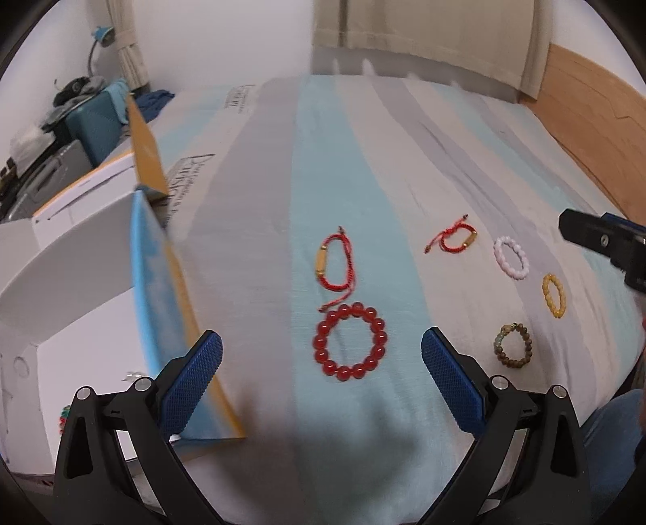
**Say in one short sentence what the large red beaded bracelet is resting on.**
The large red beaded bracelet is resting on the striped bed sheet.

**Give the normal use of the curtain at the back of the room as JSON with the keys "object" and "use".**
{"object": "curtain", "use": "covering a window to block light and give privacy"}

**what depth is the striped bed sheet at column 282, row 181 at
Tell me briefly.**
Depth: 39.1 centimeters.

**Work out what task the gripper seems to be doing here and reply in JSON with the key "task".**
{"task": "picking up bracelets and putting them in the open box"}

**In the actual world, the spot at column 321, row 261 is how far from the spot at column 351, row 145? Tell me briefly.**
I get 34.0 centimeters.

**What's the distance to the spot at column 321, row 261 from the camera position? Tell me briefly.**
The spot at column 321, row 261 sits about 27.5 centimeters away.

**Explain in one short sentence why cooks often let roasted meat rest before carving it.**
Resting lets the juices settle back into the meat so that fewer run out when it is cut.

